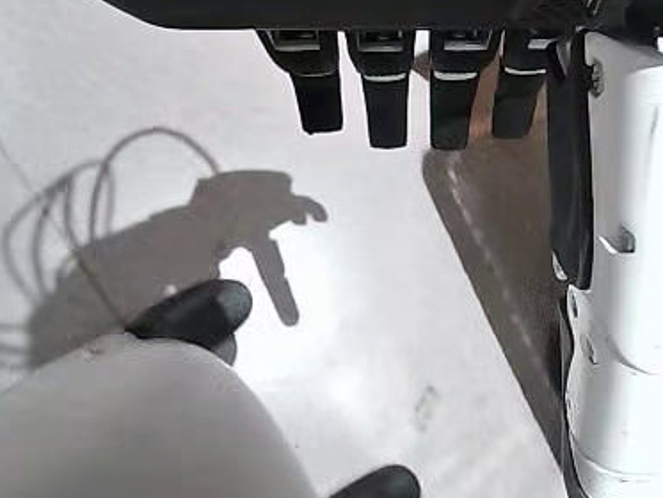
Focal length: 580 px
Q1. Guess how far the spot located at (52, 123) is from the lens.
A1. Around 0.598 m.

Q2. Quick one: depth of the surface at (459, 264)?
A2. I'd say 0.685 m.

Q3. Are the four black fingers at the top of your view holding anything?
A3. No, the four black fingers don't appear to be holding anything.

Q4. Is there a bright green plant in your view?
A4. No, there isn't one.

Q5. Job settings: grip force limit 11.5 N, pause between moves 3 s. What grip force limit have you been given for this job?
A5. The grip force limit is 11.5 N.

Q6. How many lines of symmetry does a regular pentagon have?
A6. A regular pentagon has five lines of symmetry.

Q7. For the log: distance between the spot located at (52, 123) and the surface at (388, 365)?
A7. Roughly 0.424 m in a straight line.

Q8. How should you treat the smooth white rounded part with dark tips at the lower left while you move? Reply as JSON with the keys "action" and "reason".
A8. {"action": "move slowly and keep clear of it", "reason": "bumping it could scratch or damage either part"}

Q9. Please determine how far apart the surface at (459, 264) and the surface at (272, 198) are.
A9. My estimate is 0.234 m.

